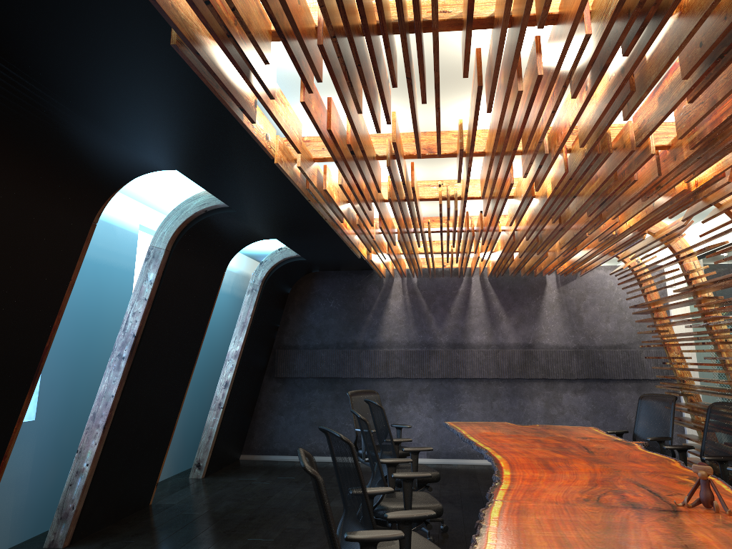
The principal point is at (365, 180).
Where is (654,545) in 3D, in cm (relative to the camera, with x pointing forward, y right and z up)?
(285, 131, -166)

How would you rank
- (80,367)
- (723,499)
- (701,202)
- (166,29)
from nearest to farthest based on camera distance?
(166,29)
(723,499)
(701,202)
(80,367)

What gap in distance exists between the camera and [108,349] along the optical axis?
7276mm

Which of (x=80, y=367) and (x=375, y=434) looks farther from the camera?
(x=375, y=434)

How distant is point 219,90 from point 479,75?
1.30 m

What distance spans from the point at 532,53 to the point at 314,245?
18.1 ft

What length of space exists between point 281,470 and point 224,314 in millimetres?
2967

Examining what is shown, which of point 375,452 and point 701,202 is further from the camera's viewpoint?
point 701,202

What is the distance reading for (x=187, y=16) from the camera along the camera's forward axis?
8.60 feet

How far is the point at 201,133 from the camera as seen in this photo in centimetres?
408

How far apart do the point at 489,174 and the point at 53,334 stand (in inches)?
137

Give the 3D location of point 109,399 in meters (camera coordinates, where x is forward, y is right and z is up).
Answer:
(5.83, -2.39, -2.03)

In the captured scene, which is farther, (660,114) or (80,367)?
(80,367)

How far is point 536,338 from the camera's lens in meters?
10.2

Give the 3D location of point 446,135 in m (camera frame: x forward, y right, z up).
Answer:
(4.68, 0.60, 0.34)

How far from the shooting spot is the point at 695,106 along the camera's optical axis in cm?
352

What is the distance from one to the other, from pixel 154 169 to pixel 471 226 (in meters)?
3.66

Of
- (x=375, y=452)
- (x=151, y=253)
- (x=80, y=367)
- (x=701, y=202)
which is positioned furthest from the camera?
(x=80, y=367)

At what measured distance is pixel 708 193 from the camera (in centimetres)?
511

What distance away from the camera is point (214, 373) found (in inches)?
416

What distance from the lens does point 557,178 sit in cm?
473

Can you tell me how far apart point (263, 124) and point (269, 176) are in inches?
45.4

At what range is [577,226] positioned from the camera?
6707 mm
